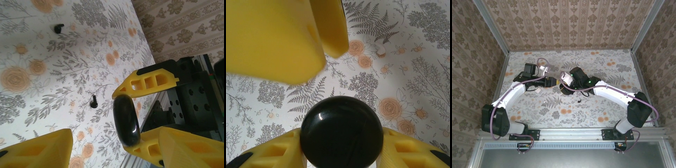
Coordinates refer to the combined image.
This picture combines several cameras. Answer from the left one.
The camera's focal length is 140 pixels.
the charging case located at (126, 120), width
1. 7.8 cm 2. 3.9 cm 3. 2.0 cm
3
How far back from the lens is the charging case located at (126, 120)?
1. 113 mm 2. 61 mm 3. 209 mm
1
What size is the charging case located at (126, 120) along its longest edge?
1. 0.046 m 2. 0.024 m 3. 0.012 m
1
